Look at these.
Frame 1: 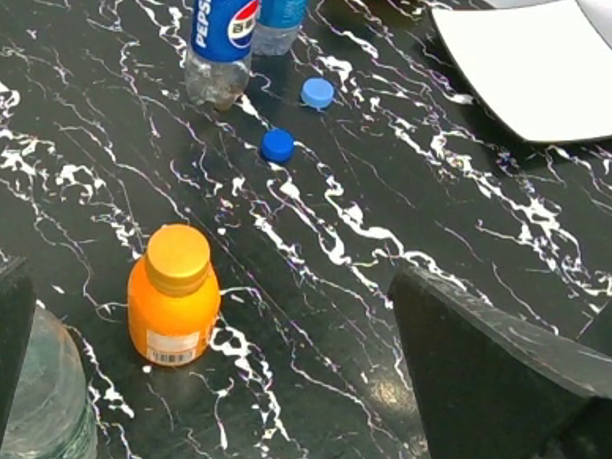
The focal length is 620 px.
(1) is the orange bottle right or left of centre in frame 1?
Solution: left
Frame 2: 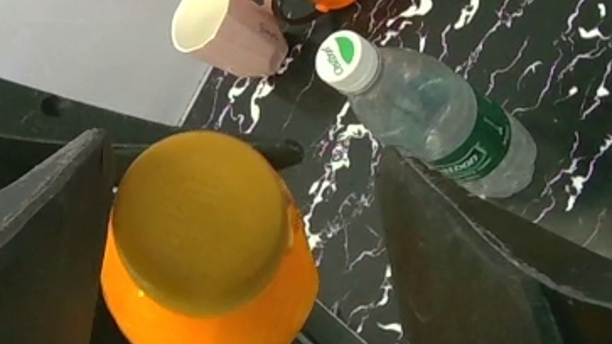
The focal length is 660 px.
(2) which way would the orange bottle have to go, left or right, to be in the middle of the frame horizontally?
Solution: right
